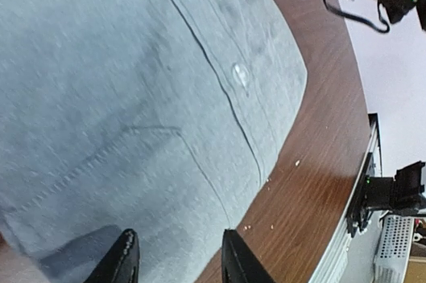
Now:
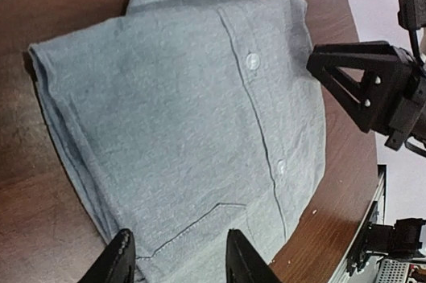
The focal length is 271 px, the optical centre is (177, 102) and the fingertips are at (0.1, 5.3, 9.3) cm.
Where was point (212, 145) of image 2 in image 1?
[105, 45]
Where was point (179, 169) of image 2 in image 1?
[55, 78]
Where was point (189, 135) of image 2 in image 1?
[69, 31]
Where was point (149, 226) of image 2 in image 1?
[16, 164]
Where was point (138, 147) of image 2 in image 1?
out of view
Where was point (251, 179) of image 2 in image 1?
[184, 89]
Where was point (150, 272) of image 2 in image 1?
[24, 234]
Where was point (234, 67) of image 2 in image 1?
out of view
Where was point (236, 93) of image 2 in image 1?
out of view
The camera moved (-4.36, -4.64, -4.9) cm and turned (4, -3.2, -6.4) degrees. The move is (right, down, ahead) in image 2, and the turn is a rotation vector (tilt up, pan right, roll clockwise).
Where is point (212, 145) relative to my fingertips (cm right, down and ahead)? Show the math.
Same point in image 1: (105, 45)
Lens distortion: small
With the camera's turn undone = (105, 45) rotated by (-4, 3.2, 6.4) degrees = (127, 58)
Shift in y = 58 - 145 = -87 px
Pixels from centre = 58 - 102 = -44 px
Depth = (focal length × move down - pixels from centre × move ahead) / shift = (271 × (-4.64) - (-44) × (-4.9)) / (-87) = (-1257.44 - 215.6) / (-87) = -1473.04 / (-87) = 16.9 cm
Right of the camera = (x - centre x) × depth / focal length = (212 - 177) × 16.9 / 271 = 2.2 cm
Down from the camera = (y - centre y) × depth / focal length = (145 - 102) × 16.9 / 271 = 2.7 cm
From the fingertips = (right, down, depth) - fingertips = (2.2, 2.7, 16.9) - (0.1, 5.3, 9.3) = (2.1, -2.6, 7.6) cm
Between the fingers? no
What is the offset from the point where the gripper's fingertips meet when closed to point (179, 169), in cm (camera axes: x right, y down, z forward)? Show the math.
Same point in image 1: (55, 78)
Lens distortion: noticeable, but triangulation still works here
With the camera's turn undone = (55, 78) rotated by (-4, 3.2, 6.4) degrees = (76, 85)
Shift in x = 76 - 179 = -103 px
Pixels from centre = 76 - 177 = -101 px
Depth = (focal length × move right - pixels from centre × move ahead) / shift = (271 × (-4.36) - (-101) × (-4.9)) / (-103) = (-1181.56 - 494.9) / (-103) = -1676.46 / (-103) = 16.3 cm
Right of the camera = (x - centre x) × depth / focal length = (179 - 177) × 16.3 / 271 = 0.1 cm
Down from the camera = (y - centre y) × depth / focal length = (169 - 102) × 16.3 / 271 = 4.0 cm
From the fingertips = (right, down, depth) - fingertips = (0.1, 4.0, 16.3) - (0.1, 5.3, 9.3) = (0.0, -1.3, 7.0) cm
Between the fingers? no
